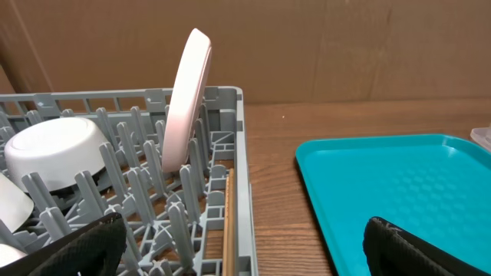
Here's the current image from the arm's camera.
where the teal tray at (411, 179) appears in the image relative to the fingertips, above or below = Above
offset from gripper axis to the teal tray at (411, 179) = Right 238 millimeters / down 137 millimeters
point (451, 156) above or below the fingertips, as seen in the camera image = Above
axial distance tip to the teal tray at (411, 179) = 224 millimeters
